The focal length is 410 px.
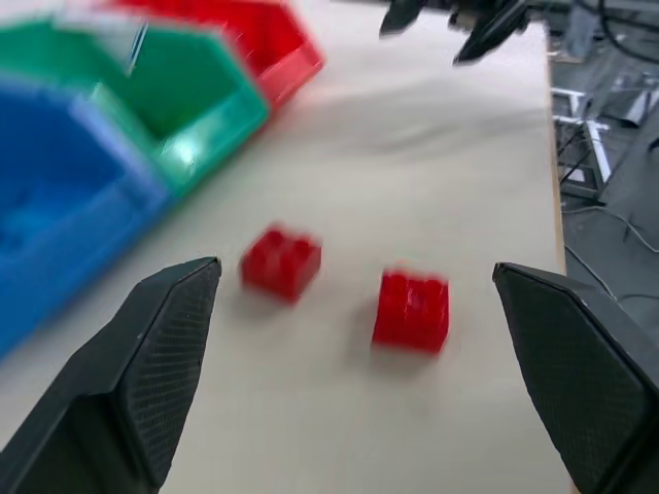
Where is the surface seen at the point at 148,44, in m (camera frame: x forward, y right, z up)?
(0.288, -0.129, 0.146)

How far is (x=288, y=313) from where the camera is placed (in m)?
0.202

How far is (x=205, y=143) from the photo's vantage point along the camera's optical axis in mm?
243

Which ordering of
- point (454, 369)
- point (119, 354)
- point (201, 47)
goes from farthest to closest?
point (201, 47) > point (454, 369) > point (119, 354)

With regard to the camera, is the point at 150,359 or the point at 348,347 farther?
the point at 348,347

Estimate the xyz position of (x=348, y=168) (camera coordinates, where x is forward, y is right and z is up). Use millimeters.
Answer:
(302, 15, 59)

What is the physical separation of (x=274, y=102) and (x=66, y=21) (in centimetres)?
15.5

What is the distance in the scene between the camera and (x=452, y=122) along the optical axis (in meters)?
0.360

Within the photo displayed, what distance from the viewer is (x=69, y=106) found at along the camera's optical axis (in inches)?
7.25

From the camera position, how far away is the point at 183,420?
0.076m

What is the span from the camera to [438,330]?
173mm

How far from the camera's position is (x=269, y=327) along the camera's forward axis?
196mm

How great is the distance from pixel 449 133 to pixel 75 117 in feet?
0.898

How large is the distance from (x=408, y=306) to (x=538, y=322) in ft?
0.320

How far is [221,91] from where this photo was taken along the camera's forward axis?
28.8 centimetres

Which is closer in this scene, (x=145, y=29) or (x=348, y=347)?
(x=348, y=347)

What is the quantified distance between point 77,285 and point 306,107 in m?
0.269

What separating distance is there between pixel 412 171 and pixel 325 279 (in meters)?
0.126

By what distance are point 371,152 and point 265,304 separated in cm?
16.7

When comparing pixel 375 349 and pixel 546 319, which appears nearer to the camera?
pixel 546 319

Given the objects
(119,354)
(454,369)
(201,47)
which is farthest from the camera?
(201,47)

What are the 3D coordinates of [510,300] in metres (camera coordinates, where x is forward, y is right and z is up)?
(0.096, 0.043, -0.012)

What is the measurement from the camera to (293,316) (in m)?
0.200
